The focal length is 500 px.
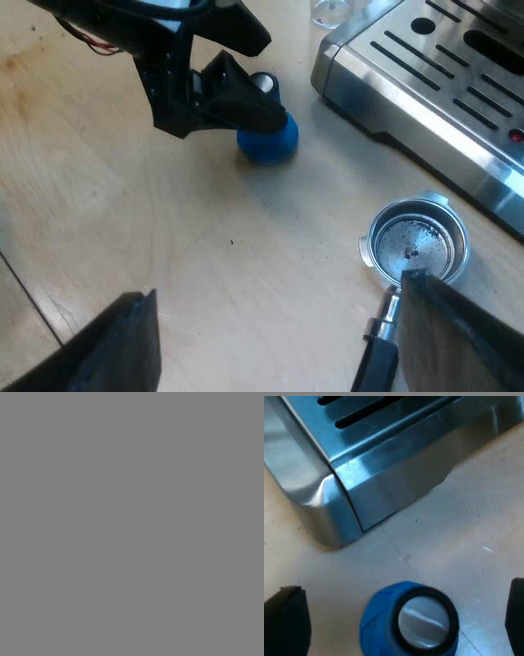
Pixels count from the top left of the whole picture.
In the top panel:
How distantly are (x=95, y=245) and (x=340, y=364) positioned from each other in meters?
0.20

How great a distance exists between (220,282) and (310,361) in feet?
0.28

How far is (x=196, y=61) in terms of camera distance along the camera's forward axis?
0.47 meters

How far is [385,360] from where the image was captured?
300mm

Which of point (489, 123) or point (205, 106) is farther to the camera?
point (489, 123)

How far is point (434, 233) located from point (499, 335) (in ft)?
0.81

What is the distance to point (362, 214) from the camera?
1.260ft

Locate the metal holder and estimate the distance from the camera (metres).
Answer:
(418, 245), 0.319 metres

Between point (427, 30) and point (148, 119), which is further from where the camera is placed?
point (148, 119)

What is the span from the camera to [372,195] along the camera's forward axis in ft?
1.28

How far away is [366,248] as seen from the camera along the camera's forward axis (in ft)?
1.03

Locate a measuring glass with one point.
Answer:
[332, 10]

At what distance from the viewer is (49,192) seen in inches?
16.38

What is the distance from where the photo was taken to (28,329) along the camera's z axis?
36.3cm

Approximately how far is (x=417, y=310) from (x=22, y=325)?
33.9cm

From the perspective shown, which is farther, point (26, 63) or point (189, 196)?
point (26, 63)

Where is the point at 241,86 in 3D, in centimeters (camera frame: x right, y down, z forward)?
(-1.7, -7.0, 29.7)

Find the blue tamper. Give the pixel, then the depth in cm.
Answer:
(270, 139), 38.5 cm

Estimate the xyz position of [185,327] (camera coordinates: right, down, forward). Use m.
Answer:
(-0.059, 0.086, 0.354)

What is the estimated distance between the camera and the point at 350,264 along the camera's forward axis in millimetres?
365
